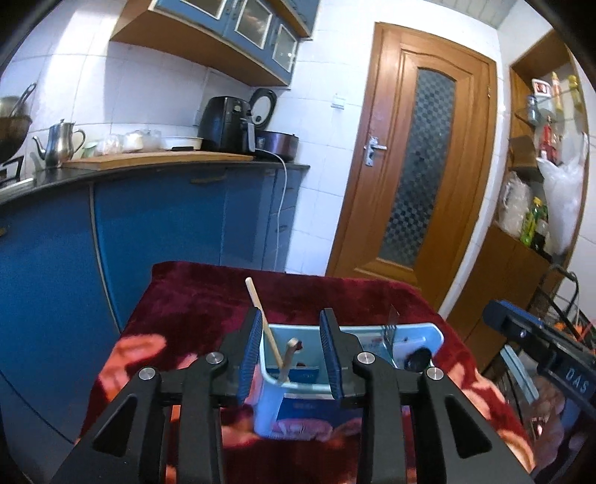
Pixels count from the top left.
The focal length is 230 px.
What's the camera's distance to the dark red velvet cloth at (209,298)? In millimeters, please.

About 358 mm.

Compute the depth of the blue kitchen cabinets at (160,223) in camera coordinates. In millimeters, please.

About 522 mm.

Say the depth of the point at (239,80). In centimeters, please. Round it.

About 114 cm.

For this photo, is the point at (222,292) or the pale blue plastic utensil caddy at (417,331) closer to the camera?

The pale blue plastic utensil caddy at (417,331).

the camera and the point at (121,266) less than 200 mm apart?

Nope.

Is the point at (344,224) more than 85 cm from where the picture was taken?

Yep.

